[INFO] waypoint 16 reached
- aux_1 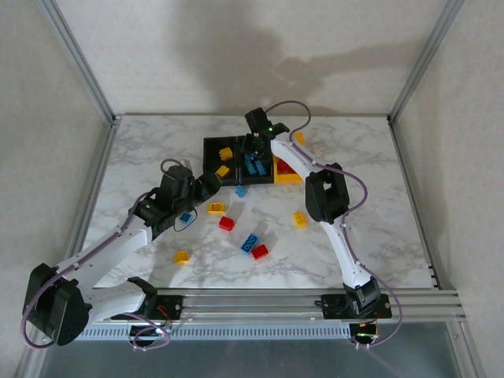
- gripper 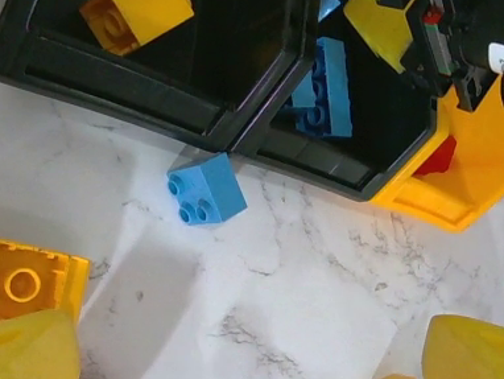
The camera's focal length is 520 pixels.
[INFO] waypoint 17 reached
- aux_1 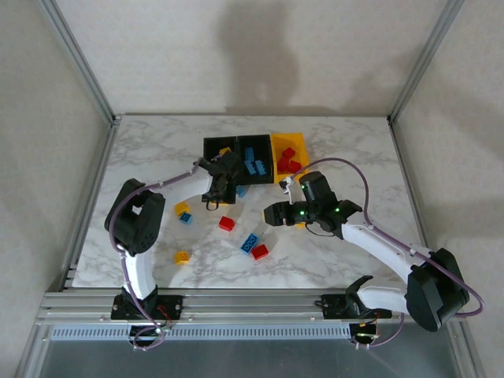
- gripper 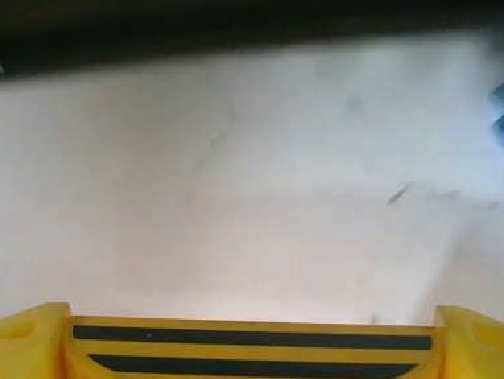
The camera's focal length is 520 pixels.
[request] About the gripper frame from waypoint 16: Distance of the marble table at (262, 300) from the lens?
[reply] 0.32 m
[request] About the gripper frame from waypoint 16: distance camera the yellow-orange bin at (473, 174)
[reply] 0.42 m
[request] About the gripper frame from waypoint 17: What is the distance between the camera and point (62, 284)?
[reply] 0.13 m
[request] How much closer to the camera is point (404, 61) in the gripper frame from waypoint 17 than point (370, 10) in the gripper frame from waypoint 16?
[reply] 0.20 m
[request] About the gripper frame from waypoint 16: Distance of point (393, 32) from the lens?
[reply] 0.30 m
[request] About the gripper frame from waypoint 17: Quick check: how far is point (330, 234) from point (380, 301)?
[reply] 0.02 m
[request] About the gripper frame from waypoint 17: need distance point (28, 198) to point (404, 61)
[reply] 0.09 m
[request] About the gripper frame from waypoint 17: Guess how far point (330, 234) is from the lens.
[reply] 0.12 m
